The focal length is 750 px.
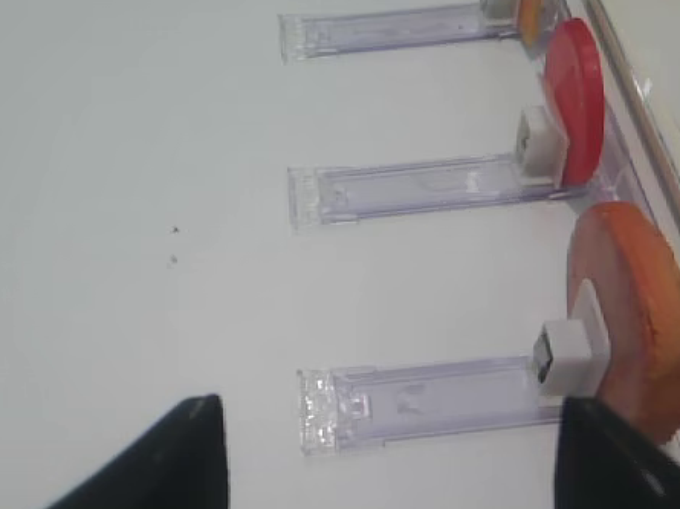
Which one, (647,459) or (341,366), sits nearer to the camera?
(647,459)

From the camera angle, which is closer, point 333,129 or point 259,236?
point 259,236

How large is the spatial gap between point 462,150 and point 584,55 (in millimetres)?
96

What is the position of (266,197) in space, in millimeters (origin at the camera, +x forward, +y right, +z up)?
(414, -40, 31)

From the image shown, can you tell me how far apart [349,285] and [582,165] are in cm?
13.0

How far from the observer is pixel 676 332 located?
24.4 centimetres

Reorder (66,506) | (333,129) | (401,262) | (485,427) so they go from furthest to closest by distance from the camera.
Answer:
(333,129)
(401,262)
(485,427)
(66,506)

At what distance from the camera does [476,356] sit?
0.347 metres

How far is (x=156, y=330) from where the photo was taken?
14.53 inches

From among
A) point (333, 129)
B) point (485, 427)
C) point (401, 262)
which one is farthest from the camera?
point (333, 129)

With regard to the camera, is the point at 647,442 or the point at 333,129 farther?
the point at 333,129

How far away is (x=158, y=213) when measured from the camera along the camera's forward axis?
41.3 cm

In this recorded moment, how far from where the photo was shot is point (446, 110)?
445 millimetres

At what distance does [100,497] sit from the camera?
88 mm

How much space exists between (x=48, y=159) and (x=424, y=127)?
21.7cm

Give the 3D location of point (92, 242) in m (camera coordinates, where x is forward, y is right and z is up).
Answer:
(0.404, -0.129, 0.006)

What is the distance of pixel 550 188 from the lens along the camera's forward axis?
1.318ft

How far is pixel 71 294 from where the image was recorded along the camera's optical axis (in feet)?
1.264

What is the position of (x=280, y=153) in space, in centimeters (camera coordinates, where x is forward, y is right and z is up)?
(43.4, -3.4, 5.8)

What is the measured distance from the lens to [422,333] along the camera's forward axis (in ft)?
1.171

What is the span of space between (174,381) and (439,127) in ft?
0.681

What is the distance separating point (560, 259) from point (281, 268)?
0.142m

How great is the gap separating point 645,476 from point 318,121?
377mm
